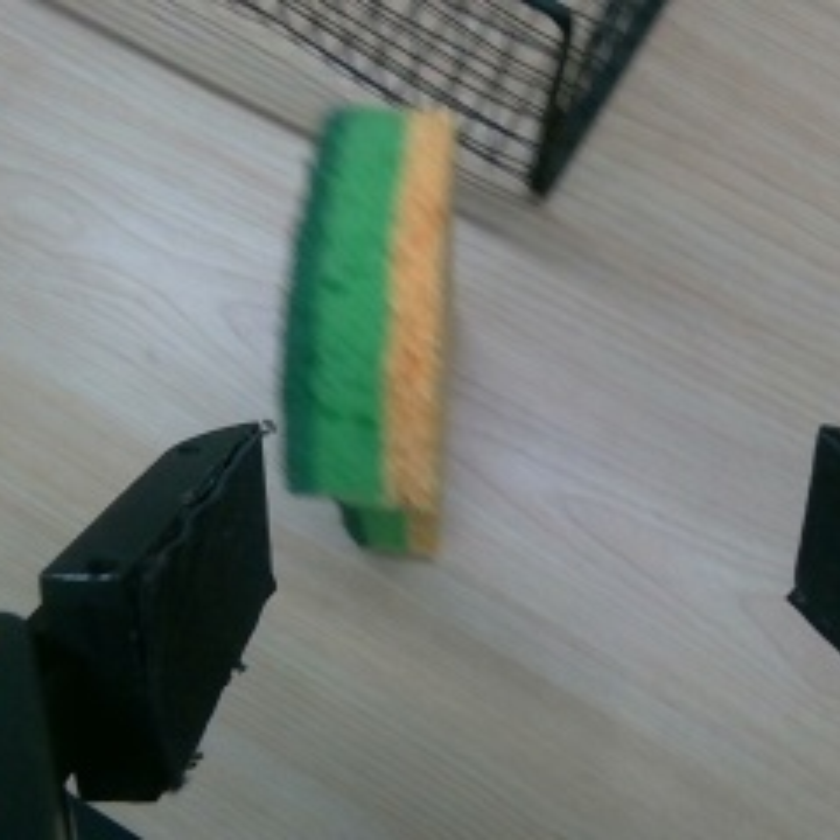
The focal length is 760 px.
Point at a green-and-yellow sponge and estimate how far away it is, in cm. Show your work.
Position in the image: (369, 299)
Endpoints: (289, 326), (446, 333)
Size in pixels = √((446 - 289)² + (333 - 326)²) = 157 px
Actual size ≈ 2.7 cm
Depth = focal length · actual size / size in pixels = 760 · 2.7 / 157 = 13.1 cm
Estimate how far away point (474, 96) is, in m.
0.25
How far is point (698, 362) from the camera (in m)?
0.23
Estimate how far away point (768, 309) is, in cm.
24.0
